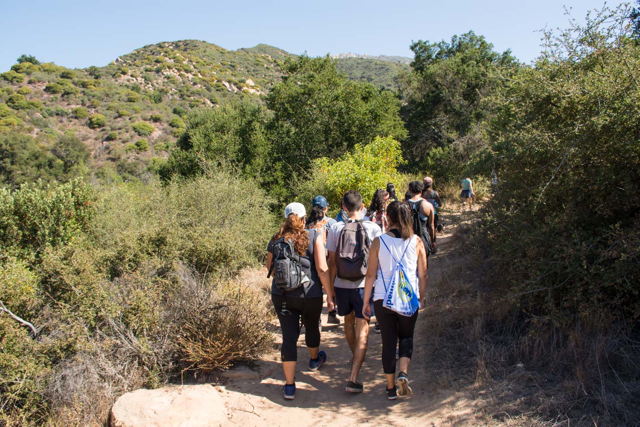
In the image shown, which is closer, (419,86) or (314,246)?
(314,246)

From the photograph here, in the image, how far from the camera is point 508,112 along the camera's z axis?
251 inches

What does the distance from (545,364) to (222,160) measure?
12.5 meters

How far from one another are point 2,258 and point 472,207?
10.2 metres

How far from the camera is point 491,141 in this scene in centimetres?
810

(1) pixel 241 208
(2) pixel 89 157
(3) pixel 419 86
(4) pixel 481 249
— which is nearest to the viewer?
(4) pixel 481 249

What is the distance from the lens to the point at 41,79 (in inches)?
1662

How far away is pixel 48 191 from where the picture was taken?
7.63m

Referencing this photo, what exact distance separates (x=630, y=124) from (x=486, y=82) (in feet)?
57.4

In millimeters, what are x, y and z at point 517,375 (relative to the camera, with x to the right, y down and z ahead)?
(1786, 1459, 3672)

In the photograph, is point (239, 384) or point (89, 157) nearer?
point (239, 384)

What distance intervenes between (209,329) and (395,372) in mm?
2014

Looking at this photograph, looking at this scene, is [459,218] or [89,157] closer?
[459,218]

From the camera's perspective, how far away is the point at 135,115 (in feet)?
131

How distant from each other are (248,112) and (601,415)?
68.7 feet

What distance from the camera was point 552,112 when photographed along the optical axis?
15.7ft

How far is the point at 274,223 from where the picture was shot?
40.9ft

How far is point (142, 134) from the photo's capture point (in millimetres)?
37562

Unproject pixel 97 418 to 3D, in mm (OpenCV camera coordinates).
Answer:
(-2039, 1882, 3732)

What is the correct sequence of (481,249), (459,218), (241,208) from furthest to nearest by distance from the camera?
(241,208)
(459,218)
(481,249)

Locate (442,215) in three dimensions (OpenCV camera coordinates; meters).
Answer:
(3.39, 0.06, 11.24)

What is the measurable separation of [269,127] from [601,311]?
15274 mm

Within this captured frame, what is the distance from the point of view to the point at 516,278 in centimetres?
460
